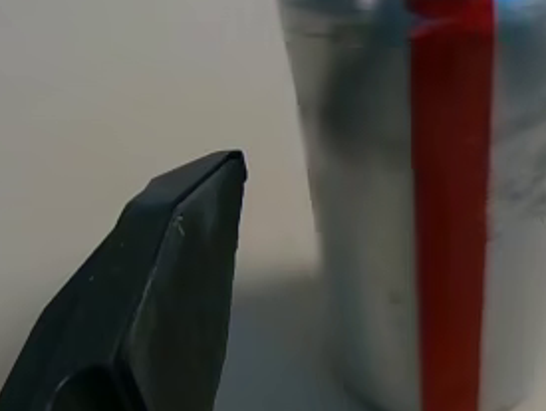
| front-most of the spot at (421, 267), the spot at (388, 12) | spot at (388, 12) |
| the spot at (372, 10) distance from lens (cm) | 10.8 |
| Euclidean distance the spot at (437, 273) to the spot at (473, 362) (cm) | 2.8 |
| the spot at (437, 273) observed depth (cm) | 14.0 |
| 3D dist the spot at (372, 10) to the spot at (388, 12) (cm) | 0.2 |
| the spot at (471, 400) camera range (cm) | 16.5 |
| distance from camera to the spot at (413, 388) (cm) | 16.4 |
